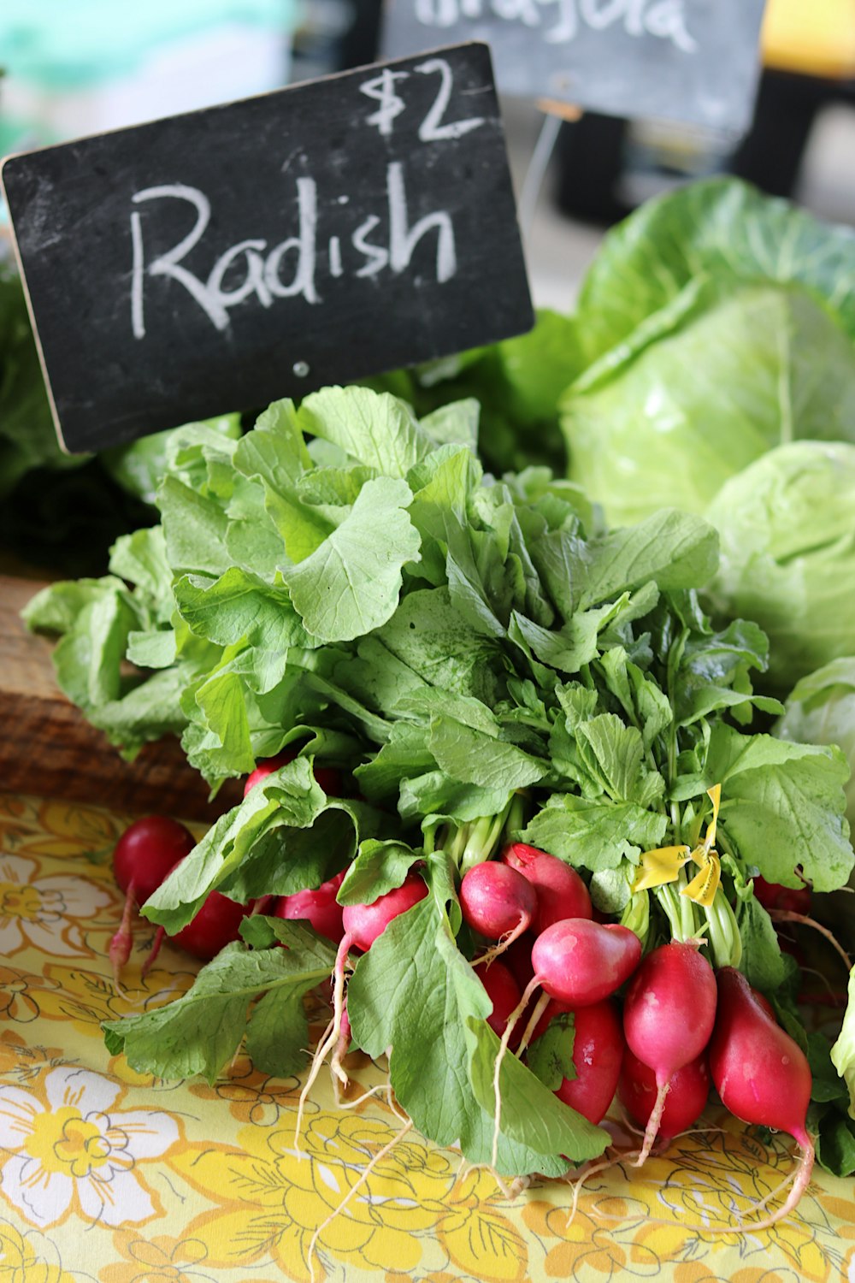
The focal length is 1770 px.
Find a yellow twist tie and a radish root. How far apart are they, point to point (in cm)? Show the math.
Yellow twist tie: pixel (681, 856), depth ≈ 59.3 cm
Radish root: pixel (327, 1041), depth ≈ 58.9 cm
Offset across the image ≈ 13.3 cm
Depth offset = 59.3 - 58.9 = 0.4 cm
Total distance = √(offset across the image² + depth offset²) = √(13.3² + 0.4²) = 13.3 cm
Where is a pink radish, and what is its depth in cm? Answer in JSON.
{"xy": [356, 938], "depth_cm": 59.7}
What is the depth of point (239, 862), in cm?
60.7
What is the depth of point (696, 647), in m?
0.652
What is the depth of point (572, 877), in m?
0.597
